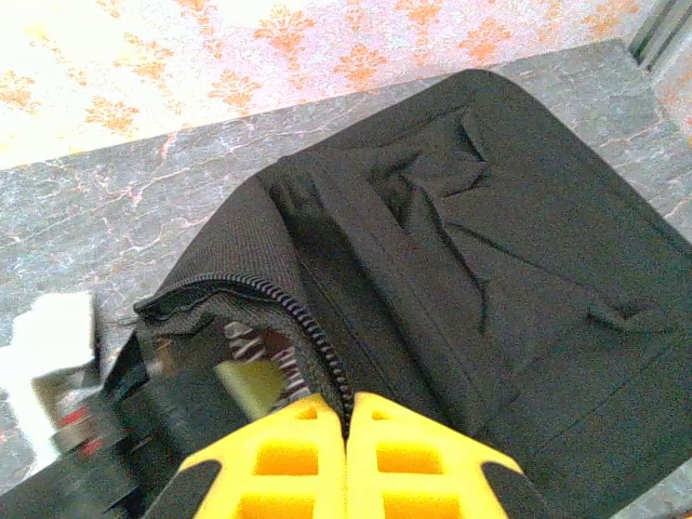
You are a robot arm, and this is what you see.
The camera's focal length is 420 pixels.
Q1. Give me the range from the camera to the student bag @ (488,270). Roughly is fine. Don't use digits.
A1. Thirty-seven centimetres.

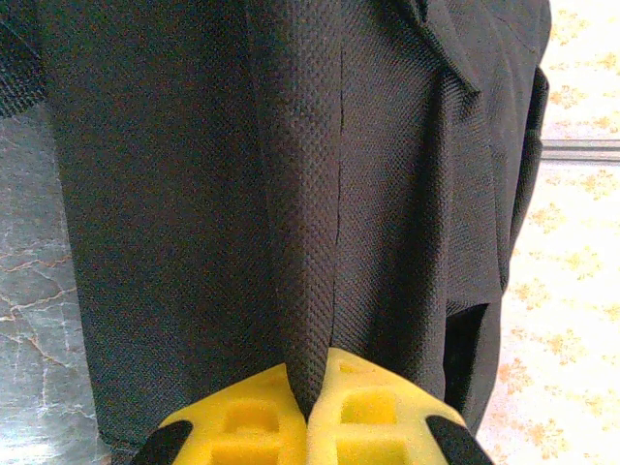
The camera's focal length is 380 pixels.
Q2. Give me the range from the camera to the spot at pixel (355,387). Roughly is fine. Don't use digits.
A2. Seven centimetres.

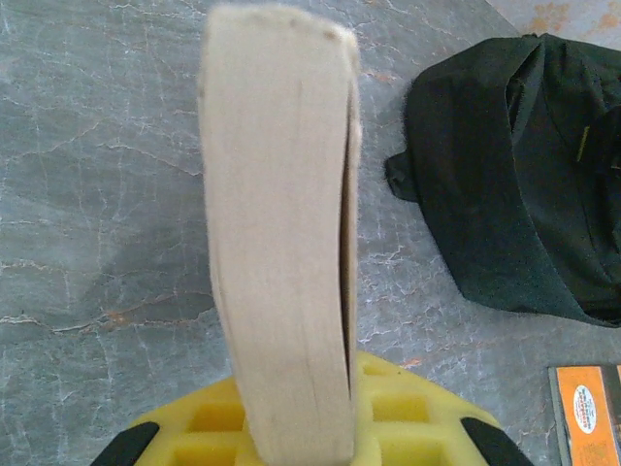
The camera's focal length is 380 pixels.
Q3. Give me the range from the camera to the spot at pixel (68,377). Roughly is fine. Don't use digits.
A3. Nineteen centimetres.

